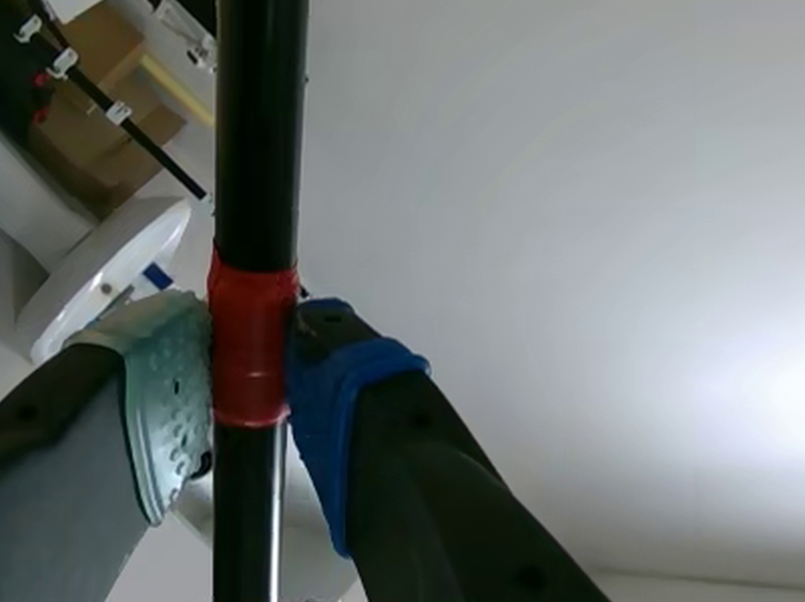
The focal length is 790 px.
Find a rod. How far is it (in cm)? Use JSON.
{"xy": [249, 558], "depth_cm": 13.2}
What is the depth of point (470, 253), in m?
1.920
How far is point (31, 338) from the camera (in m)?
2.178
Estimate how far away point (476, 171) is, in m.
1.698
